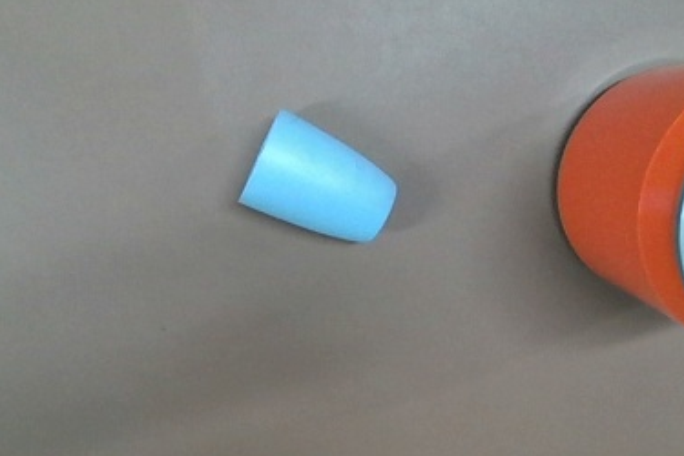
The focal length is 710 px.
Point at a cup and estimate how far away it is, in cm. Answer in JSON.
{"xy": [314, 179], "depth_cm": 51.3}
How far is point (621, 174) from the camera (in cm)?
45.1
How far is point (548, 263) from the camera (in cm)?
59.5
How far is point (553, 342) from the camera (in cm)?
61.3
